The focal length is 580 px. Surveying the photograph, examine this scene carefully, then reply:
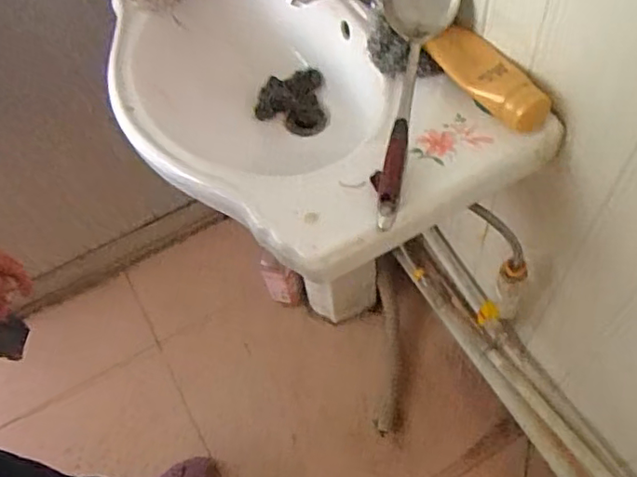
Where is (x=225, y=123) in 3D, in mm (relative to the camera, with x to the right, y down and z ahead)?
(-129, -161, 843)

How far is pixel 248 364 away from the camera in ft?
4.347

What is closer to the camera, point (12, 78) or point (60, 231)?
point (12, 78)

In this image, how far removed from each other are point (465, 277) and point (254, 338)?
1.725ft

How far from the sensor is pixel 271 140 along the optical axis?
2.804ft

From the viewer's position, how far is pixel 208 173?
65.3cm

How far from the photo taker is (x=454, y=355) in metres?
1.226

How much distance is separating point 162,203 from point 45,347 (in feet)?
1.388

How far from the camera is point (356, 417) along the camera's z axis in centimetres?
124.6

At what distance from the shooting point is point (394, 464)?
46.72 inches

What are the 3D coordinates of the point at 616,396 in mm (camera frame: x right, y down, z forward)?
(447, 237, 836)

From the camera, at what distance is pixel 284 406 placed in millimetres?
1278

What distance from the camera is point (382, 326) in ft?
4.202

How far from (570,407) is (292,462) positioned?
589 millimetres

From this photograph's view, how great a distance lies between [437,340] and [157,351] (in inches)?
25.11

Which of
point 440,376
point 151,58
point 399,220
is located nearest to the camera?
point 399,220

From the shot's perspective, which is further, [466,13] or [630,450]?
[630,450]

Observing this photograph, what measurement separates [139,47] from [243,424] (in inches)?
31.71

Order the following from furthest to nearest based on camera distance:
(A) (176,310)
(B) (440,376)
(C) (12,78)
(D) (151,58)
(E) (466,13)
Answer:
1. (A) (176,310)
2. (B) (440,376)
3. (C) (12,78)
4. (D) (151,58)
5. (E) (466,13)

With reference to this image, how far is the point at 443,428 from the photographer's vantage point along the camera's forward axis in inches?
46.98

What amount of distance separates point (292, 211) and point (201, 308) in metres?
0.850

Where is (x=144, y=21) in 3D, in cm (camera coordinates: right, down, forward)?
(-23.0, -28.8, 81.7)
